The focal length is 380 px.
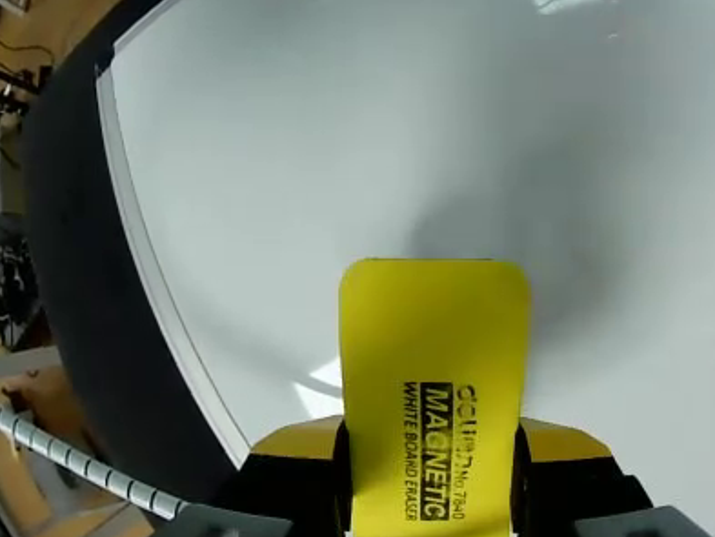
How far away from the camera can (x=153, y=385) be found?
0.663 feet

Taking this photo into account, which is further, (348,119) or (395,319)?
(348,119)

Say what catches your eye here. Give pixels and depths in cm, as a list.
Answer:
- whiteboard (530, 137): 15.7 cm
- eraser (433, 403): 8.6 cm

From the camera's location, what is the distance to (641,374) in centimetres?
14.6

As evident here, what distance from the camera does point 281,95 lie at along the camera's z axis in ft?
0.600

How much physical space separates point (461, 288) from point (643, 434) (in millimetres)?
157

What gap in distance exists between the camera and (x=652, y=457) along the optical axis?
5.62 inches

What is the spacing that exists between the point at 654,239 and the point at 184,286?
243mm

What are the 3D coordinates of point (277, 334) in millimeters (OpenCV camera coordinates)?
(-40, 32, 183)

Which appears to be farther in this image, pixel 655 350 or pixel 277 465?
pixel 655 350

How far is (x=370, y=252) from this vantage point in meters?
0.173

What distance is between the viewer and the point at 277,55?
0.604 ft

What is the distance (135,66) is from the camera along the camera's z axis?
0.685 feet

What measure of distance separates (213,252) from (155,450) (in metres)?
0.139

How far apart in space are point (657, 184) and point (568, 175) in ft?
0.167

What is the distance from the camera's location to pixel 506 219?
0.160 m

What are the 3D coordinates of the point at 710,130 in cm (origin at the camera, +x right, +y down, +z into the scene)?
(18.9, -7.7, 13.3)
